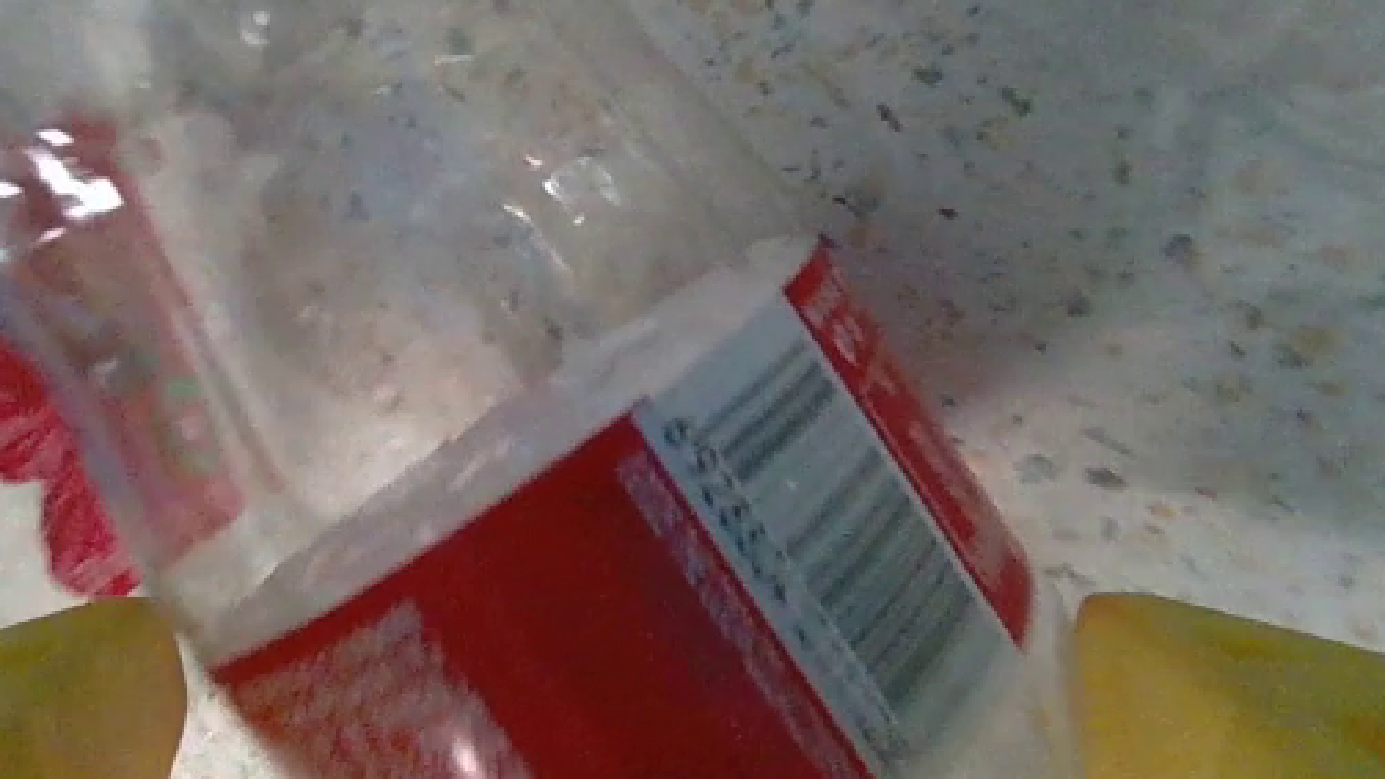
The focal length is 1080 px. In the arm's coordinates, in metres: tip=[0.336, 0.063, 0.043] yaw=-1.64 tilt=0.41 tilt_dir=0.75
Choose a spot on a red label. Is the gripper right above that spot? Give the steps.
Red label: at (631, 628)
Spot straight below the gripper: (620, 653)
Offset right in the image ≈ 0.009 m
Offset up in the image ≈ 0.018 m
Image right, in the arm's axes = (cos(yaw), sin(yaw)) = (cos(-1.64), sin(-1.64)) = (-0.069, -0.998)
Image up, in the arm's axes = (-sin(yaw), cos(yaw)) = (0.998, -0.069)
Move = offset right · image right + offset up · image up = 0.009 · (-0.069, -0.998) + 0.018 · (0.998, -0.069) = (0.017, -0.010) m
New position = tip + move = (0.336, 0.063) + (0.017, -0.010) = (0.353, 0.053) m
Length of the move = √(0.017² + (-0.010)²) = 0.01972 m
Lined up (within 0.02 m)? 0.01972 < 0.02, so yes
